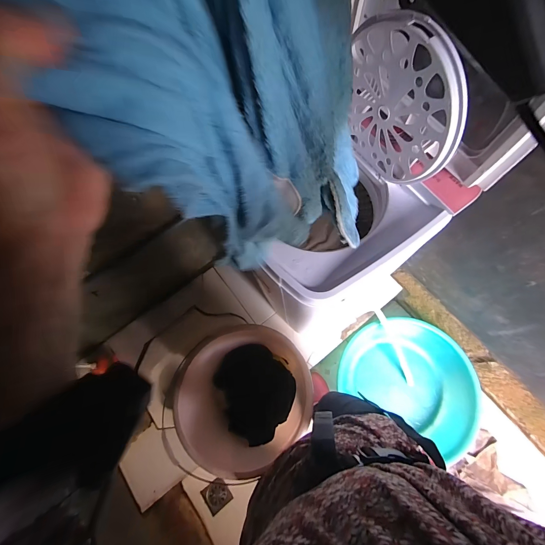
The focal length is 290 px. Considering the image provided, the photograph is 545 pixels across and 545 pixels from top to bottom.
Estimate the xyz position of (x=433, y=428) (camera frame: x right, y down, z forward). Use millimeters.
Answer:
(631, 602, 1121)

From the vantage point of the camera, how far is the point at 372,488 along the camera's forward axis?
9.97 inches

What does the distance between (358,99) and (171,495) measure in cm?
143.5

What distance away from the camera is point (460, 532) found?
0.622 ft

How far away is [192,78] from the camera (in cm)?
13.3

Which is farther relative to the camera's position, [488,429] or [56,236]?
[488,429]

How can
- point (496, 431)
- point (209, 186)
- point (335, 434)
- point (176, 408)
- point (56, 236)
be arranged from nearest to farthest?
point (56, 236)
point (209, 186)
point (335, 434)
point (176, 408)
point (496, 431)

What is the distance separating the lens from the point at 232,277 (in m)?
1.207

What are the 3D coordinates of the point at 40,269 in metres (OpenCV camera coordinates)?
(-0.100, -0.002, 0.130)

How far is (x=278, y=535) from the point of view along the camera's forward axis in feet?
0.874

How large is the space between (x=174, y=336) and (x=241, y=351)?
37.4 centimetres

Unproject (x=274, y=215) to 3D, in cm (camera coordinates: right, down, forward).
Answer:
(0.2, -4.5, 22.3)

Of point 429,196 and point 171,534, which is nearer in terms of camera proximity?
point 429,196

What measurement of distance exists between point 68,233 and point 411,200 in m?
0.570

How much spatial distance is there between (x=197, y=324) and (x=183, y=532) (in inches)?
28.89

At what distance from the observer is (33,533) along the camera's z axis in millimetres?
174

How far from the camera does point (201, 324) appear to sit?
3.997 ft

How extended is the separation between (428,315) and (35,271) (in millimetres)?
1281

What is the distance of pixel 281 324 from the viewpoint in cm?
114.8

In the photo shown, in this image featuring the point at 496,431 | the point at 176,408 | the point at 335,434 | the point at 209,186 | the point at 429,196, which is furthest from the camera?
the point at 496,431

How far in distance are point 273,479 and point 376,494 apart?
22.0 cm

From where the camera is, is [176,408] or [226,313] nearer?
[176,408]

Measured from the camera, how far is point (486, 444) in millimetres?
1084
